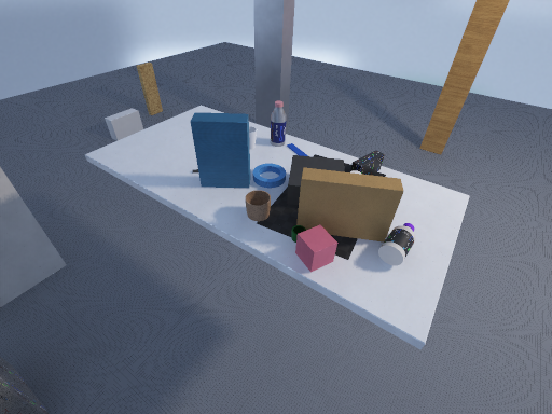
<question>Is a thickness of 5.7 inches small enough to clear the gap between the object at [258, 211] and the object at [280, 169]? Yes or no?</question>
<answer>No</answer>
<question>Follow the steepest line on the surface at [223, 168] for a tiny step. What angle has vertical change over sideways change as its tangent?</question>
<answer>90 degrees</answer>
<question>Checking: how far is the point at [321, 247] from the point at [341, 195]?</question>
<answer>5.4 inches</answer>
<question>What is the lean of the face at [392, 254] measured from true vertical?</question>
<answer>1 degree</answer>
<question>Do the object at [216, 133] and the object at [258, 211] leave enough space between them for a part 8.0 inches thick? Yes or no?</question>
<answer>No</answer>
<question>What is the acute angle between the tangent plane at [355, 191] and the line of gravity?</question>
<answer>1 degree</answer>
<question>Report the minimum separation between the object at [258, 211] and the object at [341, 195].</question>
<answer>3.2 inches</answer>
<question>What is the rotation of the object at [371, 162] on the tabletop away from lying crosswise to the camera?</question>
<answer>39 degrees</answer>
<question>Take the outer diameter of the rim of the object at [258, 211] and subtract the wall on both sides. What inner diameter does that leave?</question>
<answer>2.6 inches</answer>
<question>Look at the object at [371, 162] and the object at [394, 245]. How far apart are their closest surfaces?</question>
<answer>9.6 inches</answer>
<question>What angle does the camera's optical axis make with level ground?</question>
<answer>41 degrees</answer>
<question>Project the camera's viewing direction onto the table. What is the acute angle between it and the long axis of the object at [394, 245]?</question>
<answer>37 degrees</answer>
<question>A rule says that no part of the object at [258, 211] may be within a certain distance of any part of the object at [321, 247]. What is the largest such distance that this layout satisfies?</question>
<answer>5.7 inches</answer>
